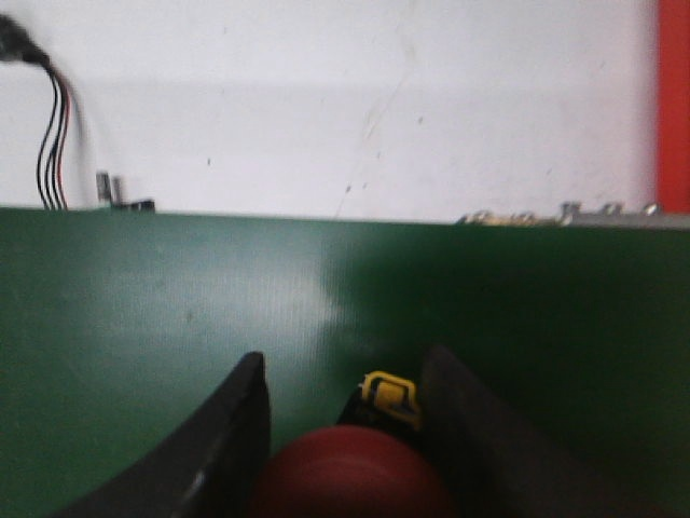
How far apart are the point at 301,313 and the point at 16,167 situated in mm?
182

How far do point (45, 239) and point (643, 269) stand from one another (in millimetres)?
217

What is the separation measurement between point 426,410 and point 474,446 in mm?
35

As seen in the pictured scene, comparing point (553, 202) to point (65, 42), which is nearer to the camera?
point (553, 202)

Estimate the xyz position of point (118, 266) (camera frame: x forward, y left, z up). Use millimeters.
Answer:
(198, 86, -7)

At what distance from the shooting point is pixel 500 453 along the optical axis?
0.243 ft

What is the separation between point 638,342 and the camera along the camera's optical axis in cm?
18.0

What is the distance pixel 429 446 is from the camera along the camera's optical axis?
0.109 m

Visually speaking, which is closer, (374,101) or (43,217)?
(43,217)

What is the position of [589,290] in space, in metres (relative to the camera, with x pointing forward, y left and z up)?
(0.183, -0.083, -0.015)

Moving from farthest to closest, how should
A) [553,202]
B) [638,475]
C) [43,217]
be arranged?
1. [553,202]
2. [43,217]
3. [638,475]

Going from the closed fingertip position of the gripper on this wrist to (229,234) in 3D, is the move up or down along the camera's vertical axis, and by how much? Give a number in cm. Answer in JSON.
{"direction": "up", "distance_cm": 3.7}

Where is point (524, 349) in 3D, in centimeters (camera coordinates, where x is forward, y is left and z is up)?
(18.3, -6.1, -3.5)

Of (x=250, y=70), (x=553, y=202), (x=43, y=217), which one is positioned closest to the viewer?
(x=43, y=217)

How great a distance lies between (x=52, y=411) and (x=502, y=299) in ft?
0.555

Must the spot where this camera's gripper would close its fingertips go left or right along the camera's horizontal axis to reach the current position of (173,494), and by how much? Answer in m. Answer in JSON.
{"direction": "left", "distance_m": 0.022}

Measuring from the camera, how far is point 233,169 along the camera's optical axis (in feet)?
0.859

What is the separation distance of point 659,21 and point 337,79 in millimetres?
154

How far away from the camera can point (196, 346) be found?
0.193 meters

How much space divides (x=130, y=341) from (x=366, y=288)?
89 mm

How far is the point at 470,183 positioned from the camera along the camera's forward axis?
25.3 cm

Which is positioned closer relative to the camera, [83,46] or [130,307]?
[130,307]

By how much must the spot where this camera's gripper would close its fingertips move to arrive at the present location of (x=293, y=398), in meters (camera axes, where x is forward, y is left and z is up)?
(0.072, 0.020, -0.022)

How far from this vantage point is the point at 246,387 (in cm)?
9.5

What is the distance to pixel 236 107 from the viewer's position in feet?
0.874

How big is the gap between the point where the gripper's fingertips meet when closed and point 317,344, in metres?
0.074

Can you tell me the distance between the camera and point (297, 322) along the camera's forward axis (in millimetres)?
191
